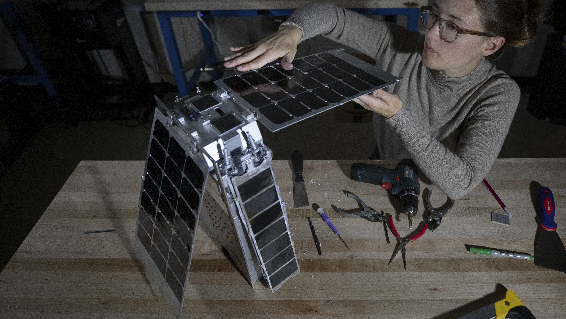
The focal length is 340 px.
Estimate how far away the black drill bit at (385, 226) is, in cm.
96.6
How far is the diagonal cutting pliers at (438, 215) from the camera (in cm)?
97.9
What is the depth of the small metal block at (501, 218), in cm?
98.2
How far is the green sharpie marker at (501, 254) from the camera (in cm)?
90.2
